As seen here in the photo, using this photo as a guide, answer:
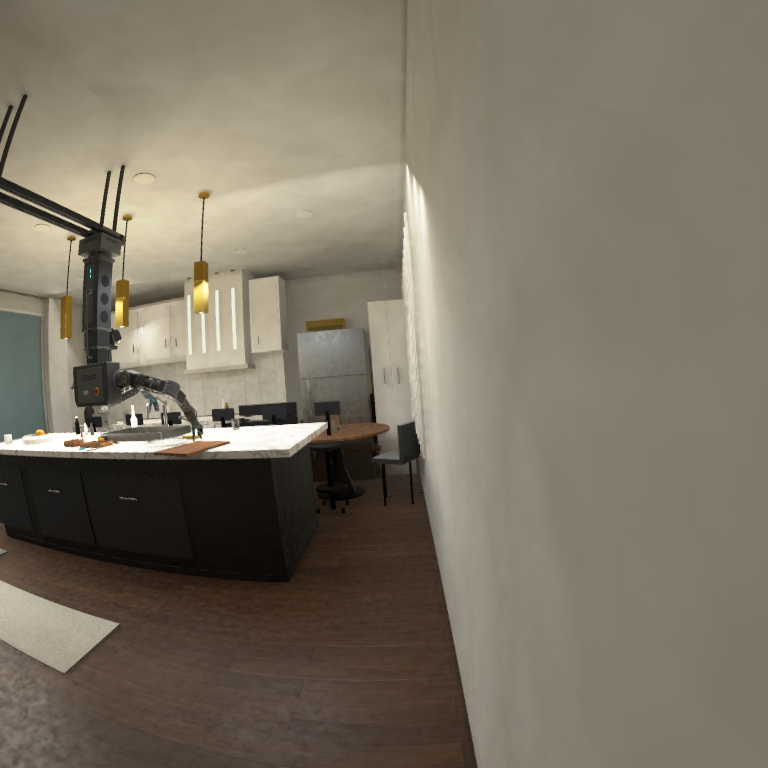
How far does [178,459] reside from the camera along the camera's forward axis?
2.34 metres

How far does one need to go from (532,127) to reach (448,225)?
744 millimetres

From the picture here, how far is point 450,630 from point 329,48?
3033mm

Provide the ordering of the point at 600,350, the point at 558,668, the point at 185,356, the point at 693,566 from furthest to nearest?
1. the point at 185,356
2. the point at 558,668
3. the point at 600,350
4. the point at 693,566

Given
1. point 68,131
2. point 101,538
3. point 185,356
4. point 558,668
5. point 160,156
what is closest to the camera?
point 558,668

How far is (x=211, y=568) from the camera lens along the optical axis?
235.4 centimetres

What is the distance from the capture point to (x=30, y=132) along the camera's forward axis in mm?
1308

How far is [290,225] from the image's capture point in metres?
3.84

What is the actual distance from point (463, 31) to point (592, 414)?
74.7 centimetres

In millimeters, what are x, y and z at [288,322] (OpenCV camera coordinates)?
(-1544, -994, 6126)

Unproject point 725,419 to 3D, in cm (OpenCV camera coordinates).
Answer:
(19.4, 2.0, 16.2)

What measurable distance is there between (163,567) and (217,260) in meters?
3.78

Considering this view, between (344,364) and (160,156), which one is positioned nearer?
(160,156)

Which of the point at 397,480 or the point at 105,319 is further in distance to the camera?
the point at 397,480

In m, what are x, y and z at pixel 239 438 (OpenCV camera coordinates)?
(-1.066, 0.402, 2.726)

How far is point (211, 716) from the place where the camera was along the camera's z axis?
1079 millimetres

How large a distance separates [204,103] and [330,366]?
3.53 meters

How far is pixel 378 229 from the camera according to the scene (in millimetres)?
4227

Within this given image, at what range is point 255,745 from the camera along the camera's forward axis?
3.139 ft

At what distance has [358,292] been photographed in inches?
239.01

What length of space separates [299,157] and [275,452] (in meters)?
2.11

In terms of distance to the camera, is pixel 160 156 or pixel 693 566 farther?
pixel 160 156

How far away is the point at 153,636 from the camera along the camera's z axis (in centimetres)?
157.8
